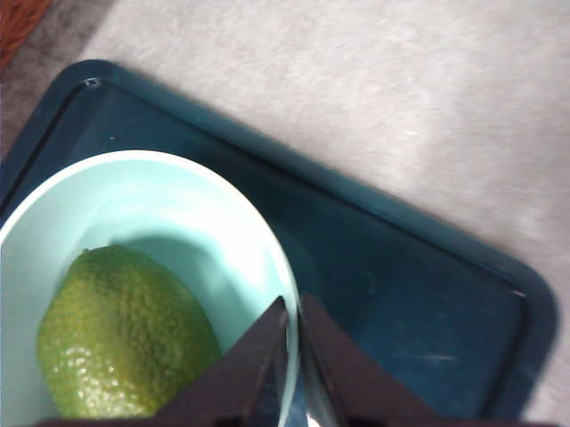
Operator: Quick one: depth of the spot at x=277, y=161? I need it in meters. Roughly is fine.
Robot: 0.20 m
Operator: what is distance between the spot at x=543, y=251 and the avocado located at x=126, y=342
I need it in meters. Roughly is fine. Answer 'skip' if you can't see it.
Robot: 0.17 m
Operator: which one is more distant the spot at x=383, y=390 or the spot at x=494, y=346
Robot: The spot at x=494, y=346
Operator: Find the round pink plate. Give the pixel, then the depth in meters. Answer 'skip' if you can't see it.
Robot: skip
